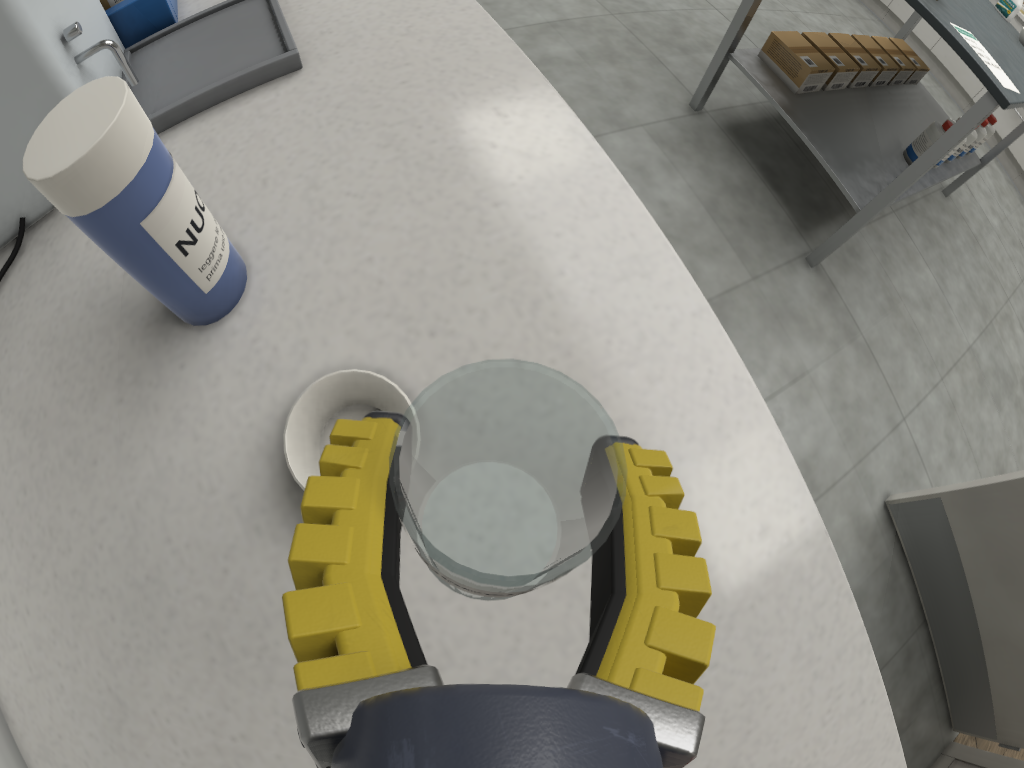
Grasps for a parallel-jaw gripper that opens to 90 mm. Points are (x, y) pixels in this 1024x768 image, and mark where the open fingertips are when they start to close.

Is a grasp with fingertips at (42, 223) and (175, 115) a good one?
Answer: Yes

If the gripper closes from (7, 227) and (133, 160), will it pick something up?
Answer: No

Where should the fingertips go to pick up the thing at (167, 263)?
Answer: [[45, 230], [168, 109]]

